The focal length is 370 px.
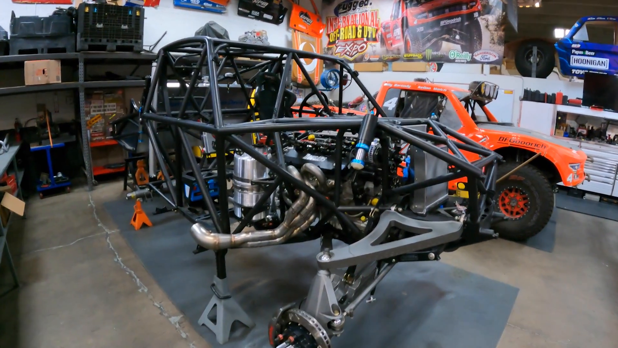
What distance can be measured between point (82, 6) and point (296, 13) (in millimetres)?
4801

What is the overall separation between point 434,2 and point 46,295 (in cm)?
738

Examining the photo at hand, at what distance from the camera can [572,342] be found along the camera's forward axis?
2.26 m

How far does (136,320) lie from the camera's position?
91.4 inches

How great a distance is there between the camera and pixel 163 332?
2.21m

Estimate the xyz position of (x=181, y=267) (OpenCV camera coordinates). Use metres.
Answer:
(-1.04, 0.76, 2.97)

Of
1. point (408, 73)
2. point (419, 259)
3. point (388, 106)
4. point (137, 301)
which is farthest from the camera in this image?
point (408, 73)

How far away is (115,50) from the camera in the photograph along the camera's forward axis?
4.63m

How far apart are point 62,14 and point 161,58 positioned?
2819 millimetres

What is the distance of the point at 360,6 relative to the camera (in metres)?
8.34

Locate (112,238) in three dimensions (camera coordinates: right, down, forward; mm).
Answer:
(-1869, 615, 3492)

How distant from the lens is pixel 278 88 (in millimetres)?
2859

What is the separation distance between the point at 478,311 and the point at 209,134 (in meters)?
2.67

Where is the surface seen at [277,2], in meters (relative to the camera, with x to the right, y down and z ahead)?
(-0.67, -3.62, 7.76)

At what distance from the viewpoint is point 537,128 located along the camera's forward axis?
5.39 m

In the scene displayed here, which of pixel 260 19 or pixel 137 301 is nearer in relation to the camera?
pixel 137 301

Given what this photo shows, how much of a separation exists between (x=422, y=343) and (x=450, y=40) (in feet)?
20.1

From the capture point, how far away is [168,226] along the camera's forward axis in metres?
3.81

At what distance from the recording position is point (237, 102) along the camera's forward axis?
243 inches

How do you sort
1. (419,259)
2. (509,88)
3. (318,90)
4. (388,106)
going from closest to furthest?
(419,259) < (318,90) < (388,106) < (509,88)

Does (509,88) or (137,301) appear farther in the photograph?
(509,88)

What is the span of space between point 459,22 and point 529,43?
4.08ft
